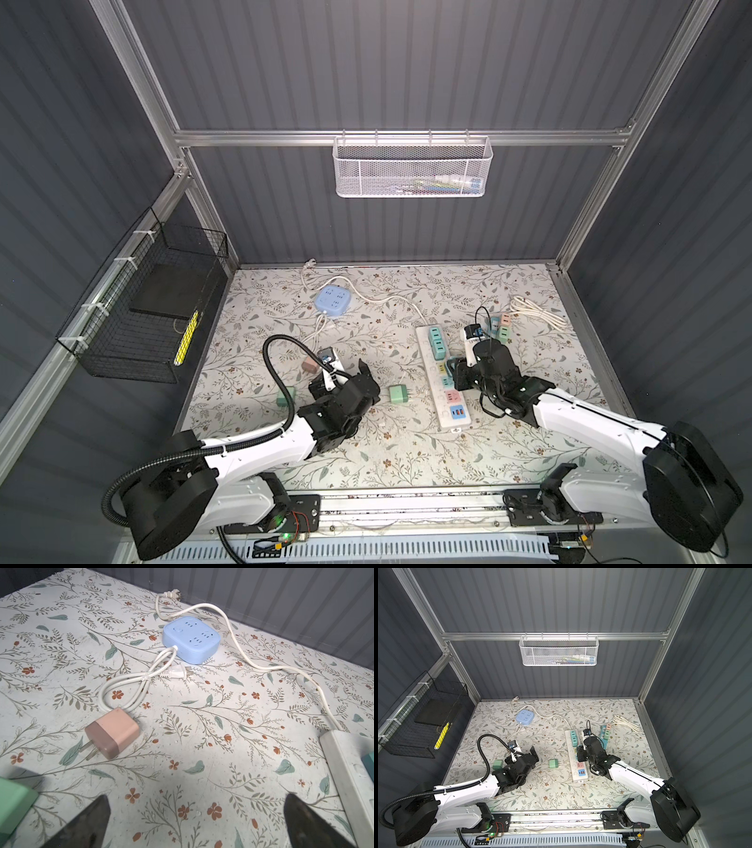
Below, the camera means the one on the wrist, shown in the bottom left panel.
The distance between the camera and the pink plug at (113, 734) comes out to 19.8 centimeters.
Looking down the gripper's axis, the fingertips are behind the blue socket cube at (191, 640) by 28.3 centimeters.
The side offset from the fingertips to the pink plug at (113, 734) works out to 9.1 centimeters left.
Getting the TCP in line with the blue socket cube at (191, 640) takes 0.5 centimeters left and 4.1 centimeters up.
